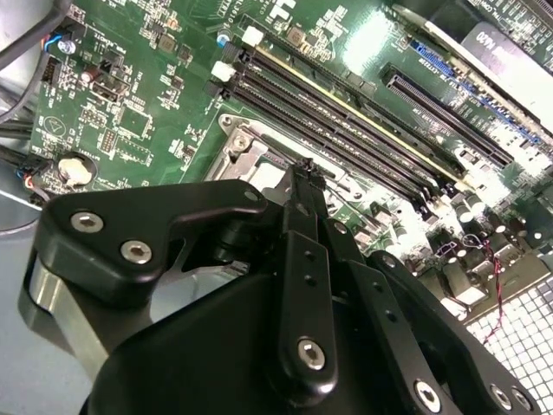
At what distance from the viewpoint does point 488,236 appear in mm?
236

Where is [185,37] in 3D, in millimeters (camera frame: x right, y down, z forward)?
(-45, -84, 168)

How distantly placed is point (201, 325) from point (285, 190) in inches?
3.45

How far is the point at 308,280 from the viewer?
8.5cm

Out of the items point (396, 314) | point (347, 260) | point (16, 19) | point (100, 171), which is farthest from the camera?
point (100, 171)

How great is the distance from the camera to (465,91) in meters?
0.178

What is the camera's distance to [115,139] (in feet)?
0.667

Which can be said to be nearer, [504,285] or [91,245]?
[91,245]

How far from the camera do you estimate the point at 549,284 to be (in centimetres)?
20.7

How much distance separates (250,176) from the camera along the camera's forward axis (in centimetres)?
20.6

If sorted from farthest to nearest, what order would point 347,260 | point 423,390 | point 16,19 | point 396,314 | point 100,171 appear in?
1. point 100,171
2. point 16,19
3. point 347,260
4. point 396,314
5. point 423,390

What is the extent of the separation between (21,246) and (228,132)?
0.474 ft

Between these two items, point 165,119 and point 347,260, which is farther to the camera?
point 165,119

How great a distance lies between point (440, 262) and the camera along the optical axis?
0.255 m

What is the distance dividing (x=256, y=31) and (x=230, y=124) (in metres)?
0.058

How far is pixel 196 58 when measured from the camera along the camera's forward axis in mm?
173

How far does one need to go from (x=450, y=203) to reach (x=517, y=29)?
0.102m

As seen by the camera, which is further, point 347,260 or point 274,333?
point 347,260

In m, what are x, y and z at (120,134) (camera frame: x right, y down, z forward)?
(-0.092, -0.043, 0.201)

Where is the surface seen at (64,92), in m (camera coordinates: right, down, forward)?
(-0.117, -0.064, 0.187)

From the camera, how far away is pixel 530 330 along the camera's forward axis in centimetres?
20.6

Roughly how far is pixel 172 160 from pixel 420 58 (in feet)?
0.489

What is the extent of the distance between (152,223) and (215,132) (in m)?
0.127
